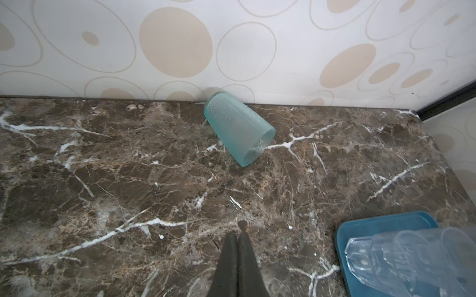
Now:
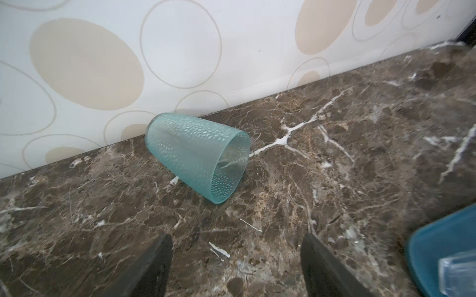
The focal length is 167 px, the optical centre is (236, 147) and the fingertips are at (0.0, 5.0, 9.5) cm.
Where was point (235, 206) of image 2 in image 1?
[249, 179]
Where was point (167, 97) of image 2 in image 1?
[216, 81]
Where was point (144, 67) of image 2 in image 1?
[213, 56]
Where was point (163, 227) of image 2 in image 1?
[201, 178]
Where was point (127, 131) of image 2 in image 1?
[174, 95]
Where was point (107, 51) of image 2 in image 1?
[195, 38]
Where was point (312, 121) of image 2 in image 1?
[310, 137]
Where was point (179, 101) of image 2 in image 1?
[223, 86]
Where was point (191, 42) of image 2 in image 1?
[253, 52]
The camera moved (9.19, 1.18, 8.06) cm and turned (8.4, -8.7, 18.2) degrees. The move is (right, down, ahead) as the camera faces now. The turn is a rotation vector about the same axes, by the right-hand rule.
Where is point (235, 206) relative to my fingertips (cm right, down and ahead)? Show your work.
In image 1: (249, 179)
Lens distortion: small
With the camera's turn undone = (249, 179) rotated by (-8.4, 8.7, -18.2) degrees = (290, 196)
Parallax in x = 290 - 235 = 55 px
Pixels from centre = 290 - 236 = 54 px
Depth = (focal length * move right - pixels from centre * move ahead) / parallax = (167 * 9.19 - 54 * 8.06) / 55 = (1534.73 - 435.24) / 55 = 1099.49 / 55 = 20.0 cm
Right of the camera ~ -0.1 cm
Down from the camera ~ 6.6 cm
From the fingertips = (right, down, depth) - fingertips = (-0.1, 6.6, 20.0) - (0.0, 5.0, 9.5) = (-0.1, 1.6, 10.5) cm
Would the fingertips close on that exact spot? no
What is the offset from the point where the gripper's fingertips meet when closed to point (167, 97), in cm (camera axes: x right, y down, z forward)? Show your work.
In image 1: (216, 81)
Lens distortion: small
With the camera's turn undone = (216, 81) rotated by (-8.4, 8.7, -18.2) degrees = (227, 113)
Parallax in x = 227 - 167 = 60 px
Pixels from centre = 227 - 236 = -9 px
Depth = (focal length * move right - pixels from centre * move ahead) / parallax = (167 * 9.19 - (-9) * 8.06) / 60 = (1534.73 - (-72.54)) / 60 = 1607.27 / 60 = 26.8 cm
Right of the camera ~ -10.9 cm
Down from the camera ~ -7.5 cm
From the fingertips = (right, down, depth) - fingertips = (-10.9, -7.5, 26.8) - (0.0, 5.0, 9.5) = (-10.9, -12.5, 17.3) cm
Would the fingertips close on that exact spot? no
